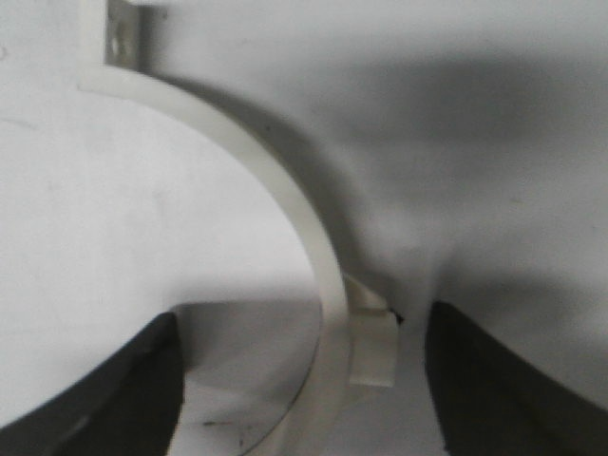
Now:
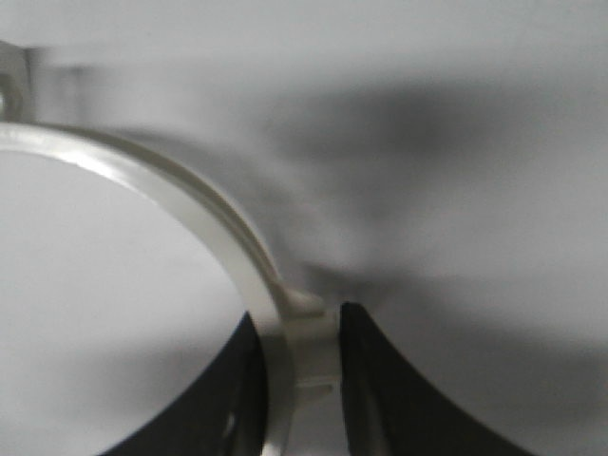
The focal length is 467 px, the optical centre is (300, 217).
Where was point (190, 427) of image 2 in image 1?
on the gripper
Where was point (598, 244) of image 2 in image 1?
out of view
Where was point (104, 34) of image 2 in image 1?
out of view
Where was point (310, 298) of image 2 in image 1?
moved
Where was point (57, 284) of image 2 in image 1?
out of view
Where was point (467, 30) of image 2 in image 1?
out of view
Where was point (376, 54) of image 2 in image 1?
out of view
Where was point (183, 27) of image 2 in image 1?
out of view
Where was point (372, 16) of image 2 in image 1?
out of view
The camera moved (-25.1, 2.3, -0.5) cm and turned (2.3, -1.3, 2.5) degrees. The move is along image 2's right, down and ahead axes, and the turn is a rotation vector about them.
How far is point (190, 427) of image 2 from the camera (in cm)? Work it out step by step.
Match in image 1: it moves with the camera, so can't triangulate
Depth ~ 6.8 cm
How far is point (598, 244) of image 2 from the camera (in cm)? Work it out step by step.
Match in image 1: out of view, so can't triangulate
Depth ~ 13.1 cm
